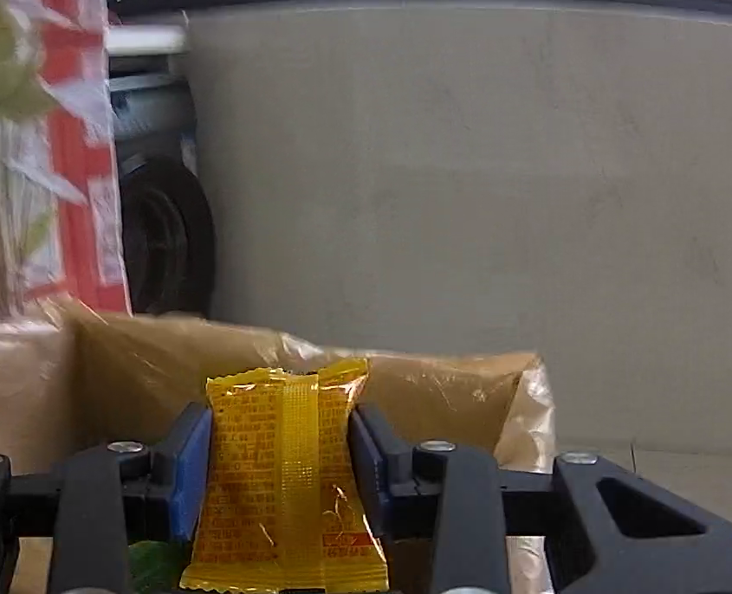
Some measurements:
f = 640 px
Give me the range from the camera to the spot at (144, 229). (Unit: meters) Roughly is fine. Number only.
1.3

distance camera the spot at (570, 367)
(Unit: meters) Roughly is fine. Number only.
1.4

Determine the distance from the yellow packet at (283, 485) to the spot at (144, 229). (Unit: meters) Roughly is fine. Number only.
1.3

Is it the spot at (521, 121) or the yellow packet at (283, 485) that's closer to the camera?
yellow packet at (283, 485)

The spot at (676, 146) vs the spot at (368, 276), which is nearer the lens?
spot at (676, 146)

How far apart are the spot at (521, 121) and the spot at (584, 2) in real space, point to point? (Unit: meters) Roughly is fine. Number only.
0.3

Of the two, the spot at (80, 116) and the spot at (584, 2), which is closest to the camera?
spot at (80, 116)

